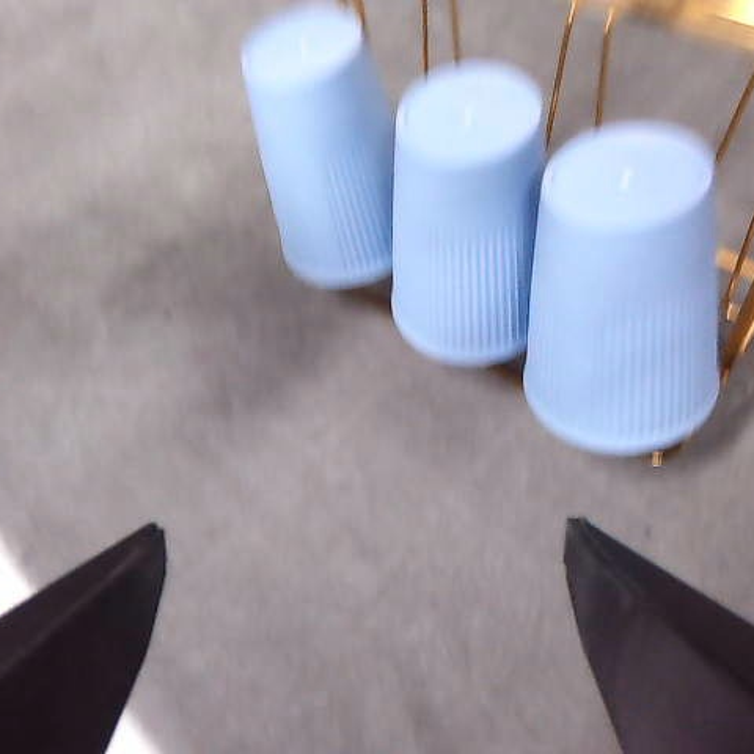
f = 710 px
Can you estimate how long the blue cup at pixel (622, 357) is (mm)? Number only. Answer: 128
Please tell me the depth of the blue cup at pixel (622, 357) as seen from the camera. Report lengths in mm. Number only. Answer: 263
